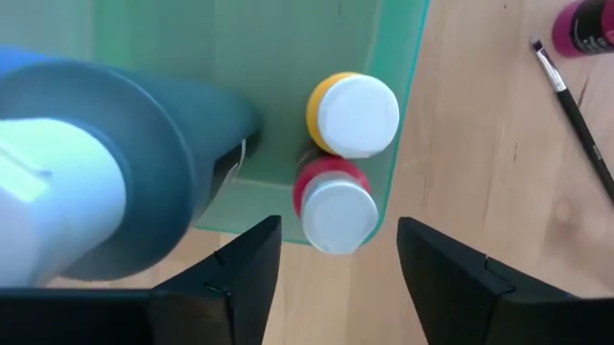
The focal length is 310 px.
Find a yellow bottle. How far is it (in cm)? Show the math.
Location: (354, 114)
Endpoints: (352, 72), (352, 158)
Span in the image = 158 - 72 = 86 px
Real span ≈ 2.8 cm
Distance = focal length × real span / span in the image = 310 × 2.8 / 86 = 10.1 cm
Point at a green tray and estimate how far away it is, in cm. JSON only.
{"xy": [403, 57], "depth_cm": 19.3}
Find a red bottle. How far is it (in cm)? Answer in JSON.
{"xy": [332, 200], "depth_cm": 10.5}
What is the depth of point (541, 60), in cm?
19.5
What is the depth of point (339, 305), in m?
0.231
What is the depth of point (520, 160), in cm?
21.2
